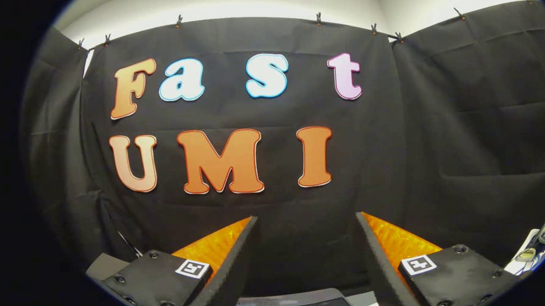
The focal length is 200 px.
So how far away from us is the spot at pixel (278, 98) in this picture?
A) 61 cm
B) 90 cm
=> B) 90 cm
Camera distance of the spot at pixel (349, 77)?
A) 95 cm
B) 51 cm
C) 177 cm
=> A) 95 cm
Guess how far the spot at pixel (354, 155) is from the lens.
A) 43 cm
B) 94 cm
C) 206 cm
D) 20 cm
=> B) 94 cm
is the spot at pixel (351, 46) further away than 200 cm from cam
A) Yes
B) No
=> B) No
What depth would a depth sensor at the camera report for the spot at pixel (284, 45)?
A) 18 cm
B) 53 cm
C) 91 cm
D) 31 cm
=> C) 91 cm
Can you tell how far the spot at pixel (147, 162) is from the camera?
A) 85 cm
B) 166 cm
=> A) 85 cm
